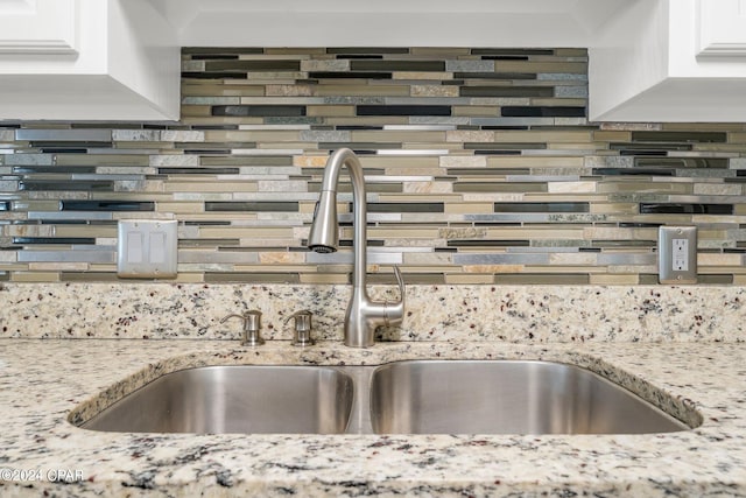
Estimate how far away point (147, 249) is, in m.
1.197
